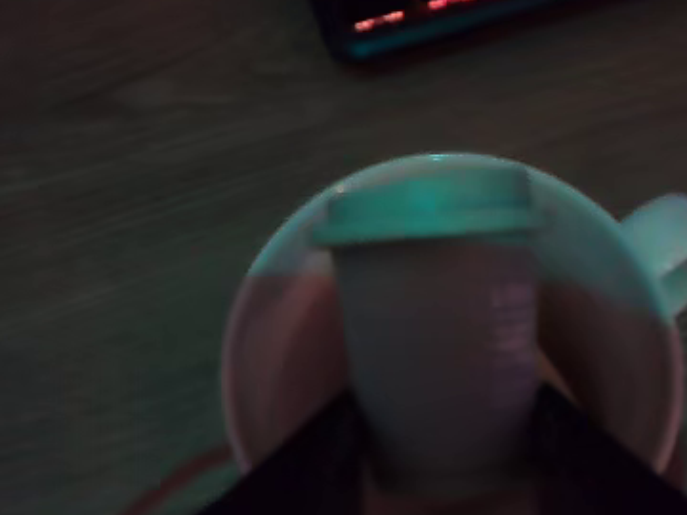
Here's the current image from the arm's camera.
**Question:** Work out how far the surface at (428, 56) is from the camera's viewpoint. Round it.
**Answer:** 28 centimeters.

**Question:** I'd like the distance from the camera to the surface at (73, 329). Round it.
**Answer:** 26 centimeters.

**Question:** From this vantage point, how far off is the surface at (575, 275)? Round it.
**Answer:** 17 centimeters.

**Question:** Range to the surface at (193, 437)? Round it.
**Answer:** 24 centimeters.

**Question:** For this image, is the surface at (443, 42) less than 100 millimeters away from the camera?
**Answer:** Nope.

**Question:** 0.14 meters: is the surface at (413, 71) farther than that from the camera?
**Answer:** Yep.

